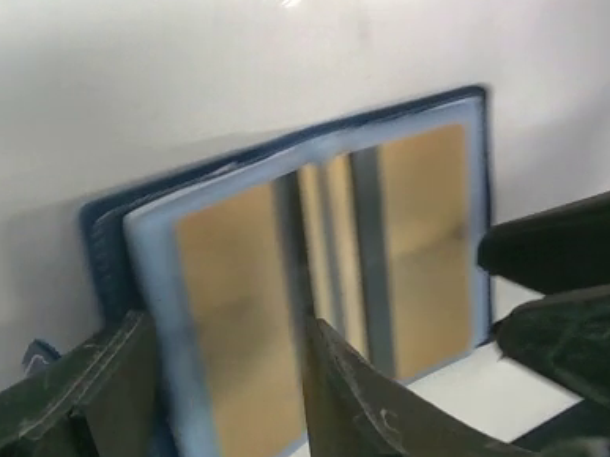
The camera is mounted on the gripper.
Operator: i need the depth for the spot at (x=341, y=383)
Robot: 0.098 metres from the camera.
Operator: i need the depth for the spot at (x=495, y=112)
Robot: 0.237 metres from the camera.
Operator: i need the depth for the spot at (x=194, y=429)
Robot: 0.167 metres from the camera.
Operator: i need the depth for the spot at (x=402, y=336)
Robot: 0.219 metres from the camera.
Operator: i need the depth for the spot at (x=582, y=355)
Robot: 0.138 metres from the camera.
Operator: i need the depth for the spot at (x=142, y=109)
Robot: 0.163 metres from the camera.
